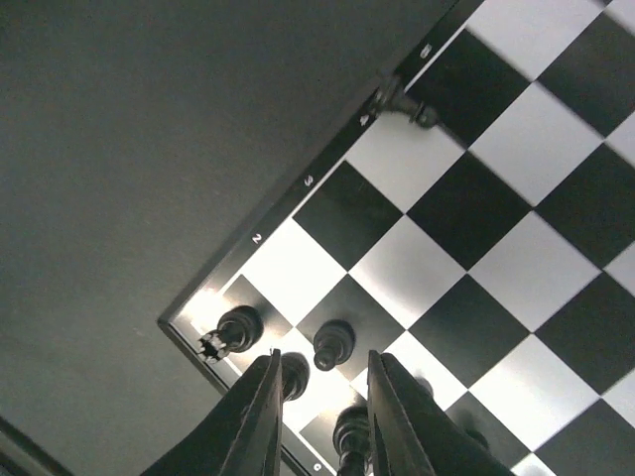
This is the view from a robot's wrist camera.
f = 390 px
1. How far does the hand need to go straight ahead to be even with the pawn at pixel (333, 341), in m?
0.046
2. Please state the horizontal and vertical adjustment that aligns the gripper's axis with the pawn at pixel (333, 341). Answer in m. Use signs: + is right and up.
0.004, -0.029
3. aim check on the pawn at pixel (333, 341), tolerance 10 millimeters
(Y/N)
N.
